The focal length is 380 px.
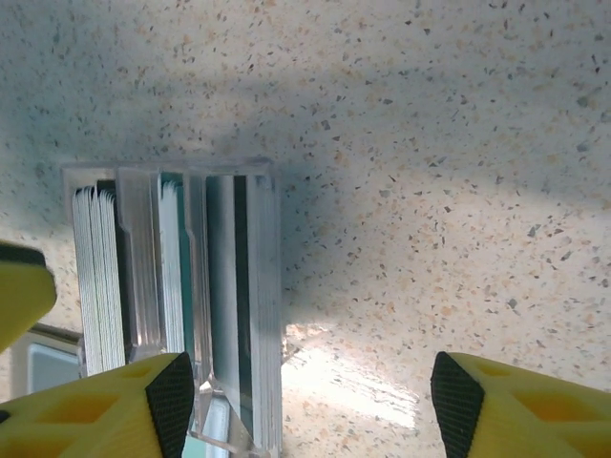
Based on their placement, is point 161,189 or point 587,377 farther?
point 587,377

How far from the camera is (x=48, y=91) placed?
0.202 meters

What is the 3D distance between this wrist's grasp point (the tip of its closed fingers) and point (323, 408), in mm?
109

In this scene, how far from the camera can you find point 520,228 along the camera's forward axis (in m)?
0.154

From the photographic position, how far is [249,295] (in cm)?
12.2

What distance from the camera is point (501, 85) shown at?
0.487ft

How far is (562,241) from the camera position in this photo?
0.495 feet

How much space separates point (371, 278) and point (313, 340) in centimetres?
4.3

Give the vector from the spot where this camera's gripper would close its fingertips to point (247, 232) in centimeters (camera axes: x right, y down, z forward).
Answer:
(-2.0, -3.5, 2.6)

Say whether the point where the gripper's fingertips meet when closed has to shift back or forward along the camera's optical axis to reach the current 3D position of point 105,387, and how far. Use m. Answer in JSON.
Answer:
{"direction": "back", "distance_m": 0.022}

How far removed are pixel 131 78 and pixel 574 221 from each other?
0.703ft

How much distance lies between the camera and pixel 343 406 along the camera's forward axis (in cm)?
18.5

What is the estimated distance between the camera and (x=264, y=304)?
4.77 inches

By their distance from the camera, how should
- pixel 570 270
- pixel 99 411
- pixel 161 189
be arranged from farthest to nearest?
pixel 570 270
pixel 161 189
pixel 99 411

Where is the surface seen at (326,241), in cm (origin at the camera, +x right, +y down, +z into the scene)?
(0.9, 0.4, 17.5)

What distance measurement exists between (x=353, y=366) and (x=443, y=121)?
4.69 inches

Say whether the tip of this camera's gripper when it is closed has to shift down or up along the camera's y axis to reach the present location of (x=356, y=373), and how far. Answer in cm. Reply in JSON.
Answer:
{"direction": "down", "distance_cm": 3.4}

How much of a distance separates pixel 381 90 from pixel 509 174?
0.064 m

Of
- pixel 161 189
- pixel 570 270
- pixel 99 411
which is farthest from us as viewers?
pixel 570 270

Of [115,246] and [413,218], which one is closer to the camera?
[115,246]

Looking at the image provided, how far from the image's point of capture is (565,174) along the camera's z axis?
14.7cm

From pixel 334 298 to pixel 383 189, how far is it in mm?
56

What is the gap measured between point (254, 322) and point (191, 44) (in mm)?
138

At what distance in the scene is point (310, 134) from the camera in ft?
0.558

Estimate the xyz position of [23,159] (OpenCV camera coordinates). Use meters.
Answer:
(-0.163, -0.042, 0.213)

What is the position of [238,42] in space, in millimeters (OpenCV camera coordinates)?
(-32, -89, 173)

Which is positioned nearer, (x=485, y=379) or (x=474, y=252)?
(x=485, y=379)
